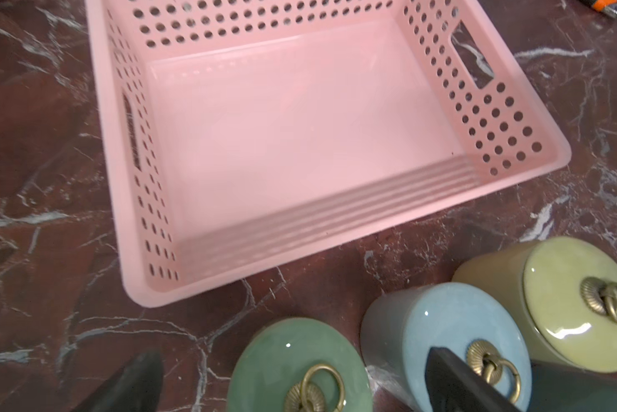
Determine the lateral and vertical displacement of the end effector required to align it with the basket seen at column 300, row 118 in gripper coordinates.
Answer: The in-plane displacement from the gripper axis to the basket seen at column 300, row 118 amounts to 0.8 cm to the right and 2.6 cm up.
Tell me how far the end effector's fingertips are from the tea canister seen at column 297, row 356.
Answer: That's about 6.3 cm.
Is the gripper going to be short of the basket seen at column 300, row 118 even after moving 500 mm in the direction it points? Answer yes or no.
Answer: No
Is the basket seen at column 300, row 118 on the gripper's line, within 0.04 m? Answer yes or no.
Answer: Yes
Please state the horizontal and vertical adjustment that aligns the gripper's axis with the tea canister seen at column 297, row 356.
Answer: Move the gripper 0.3 cm to the right and 5.1 cm down.
